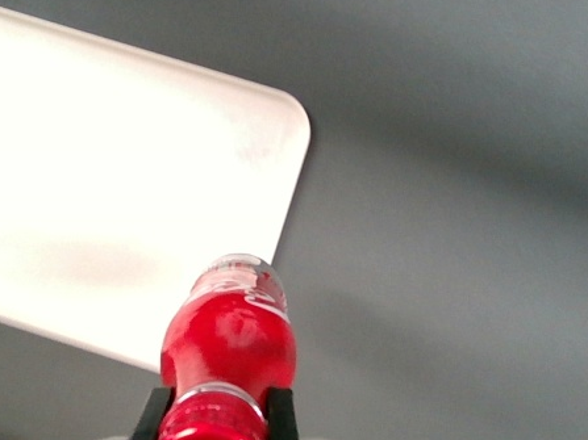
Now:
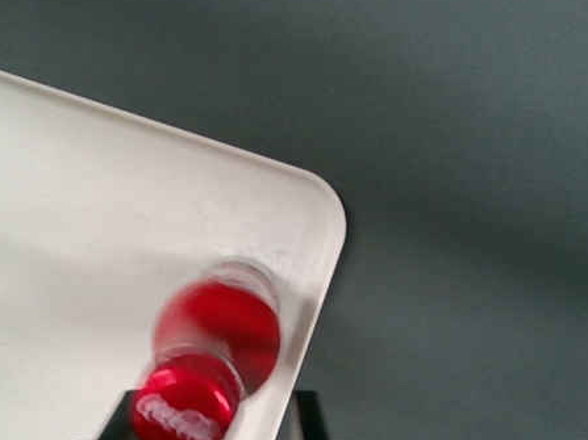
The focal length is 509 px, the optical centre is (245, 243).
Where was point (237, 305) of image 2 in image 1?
moved
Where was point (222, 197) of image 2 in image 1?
[225, 113]
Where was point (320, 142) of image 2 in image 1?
[292, 72]
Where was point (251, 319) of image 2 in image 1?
moved
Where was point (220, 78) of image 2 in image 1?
[221, 28]
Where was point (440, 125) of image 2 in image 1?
[377, 57]
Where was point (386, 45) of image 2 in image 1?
[338, 0]
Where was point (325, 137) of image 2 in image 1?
[296, 68]
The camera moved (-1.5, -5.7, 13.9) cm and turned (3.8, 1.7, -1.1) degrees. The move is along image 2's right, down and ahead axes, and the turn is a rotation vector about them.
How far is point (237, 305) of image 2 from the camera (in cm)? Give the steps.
In image 1: it moved, so can't triangulate
Estimated depth ~ 18.9 cm
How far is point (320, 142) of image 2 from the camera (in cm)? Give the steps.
In image 1: (292, 72)
Lens distortion: small
Without the rotation = (292, 72) rotated by (-3.8, -1.7, 1.1) degrees = (279, 110)
Parallax in x = 279 - 320 = -41 px
Pixels from centre = 279 - 245 = 34 px
Depth = (focal length * move right - pixels from centre * move ahead) / parallax = (509 * (-1.5) - 34 * 13.9) / (-41) = (-763.5 - 472.6) / (-41) = -1236.1 / (-41) = 30.1 cm
